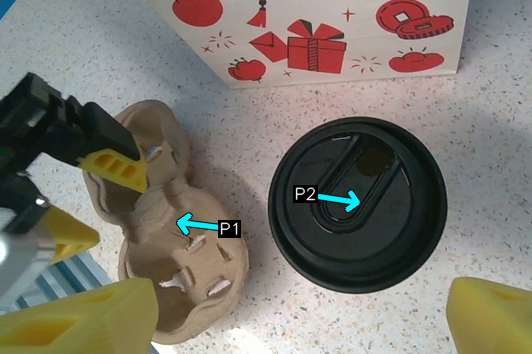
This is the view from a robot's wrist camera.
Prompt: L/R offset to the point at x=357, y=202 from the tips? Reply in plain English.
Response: For the point at x=357, y=202: 2.7 cm right.

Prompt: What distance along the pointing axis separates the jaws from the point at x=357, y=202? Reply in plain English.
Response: 7.5 cm or so.

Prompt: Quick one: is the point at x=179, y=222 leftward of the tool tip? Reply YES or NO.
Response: YES

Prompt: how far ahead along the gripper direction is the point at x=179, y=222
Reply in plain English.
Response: 17.9 cm from the fingertips.

